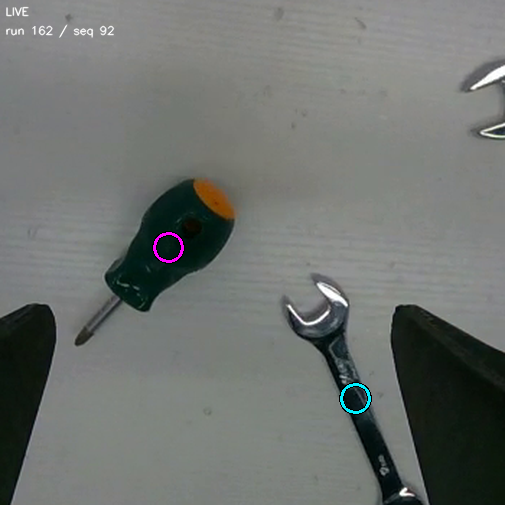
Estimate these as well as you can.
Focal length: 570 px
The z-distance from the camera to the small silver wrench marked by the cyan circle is 271 mm.
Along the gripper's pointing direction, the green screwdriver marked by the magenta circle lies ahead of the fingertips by 59 mm.
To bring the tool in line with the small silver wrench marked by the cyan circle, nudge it right.
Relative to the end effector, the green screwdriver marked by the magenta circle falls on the left.
